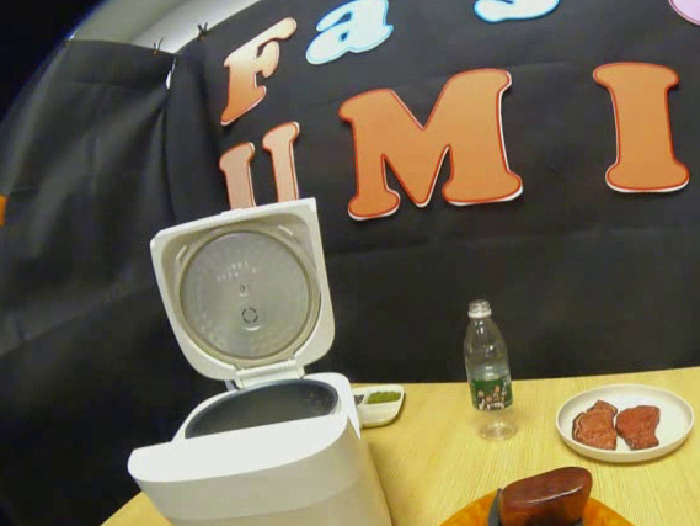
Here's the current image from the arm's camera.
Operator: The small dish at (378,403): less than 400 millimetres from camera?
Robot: no
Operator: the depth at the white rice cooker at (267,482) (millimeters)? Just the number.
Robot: 252
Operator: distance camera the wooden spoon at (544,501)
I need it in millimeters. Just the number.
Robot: 83
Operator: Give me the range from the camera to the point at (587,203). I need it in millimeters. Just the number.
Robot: 621
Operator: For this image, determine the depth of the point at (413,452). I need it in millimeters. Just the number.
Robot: 512
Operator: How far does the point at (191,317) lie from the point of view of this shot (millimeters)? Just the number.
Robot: 534
